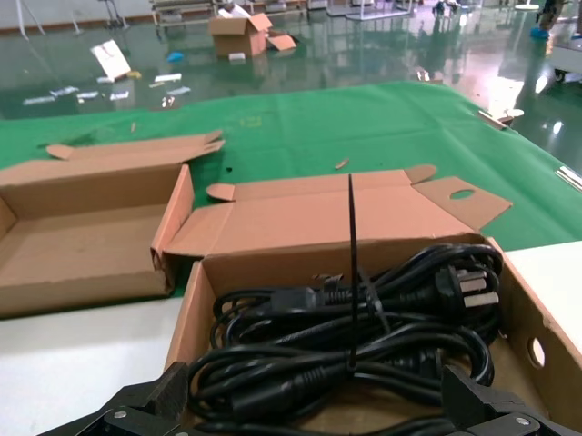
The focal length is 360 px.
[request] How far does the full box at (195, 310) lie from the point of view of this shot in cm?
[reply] 27.0
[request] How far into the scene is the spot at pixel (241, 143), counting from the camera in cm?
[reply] 62.0
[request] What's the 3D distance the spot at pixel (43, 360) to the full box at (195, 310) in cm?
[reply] 14.3
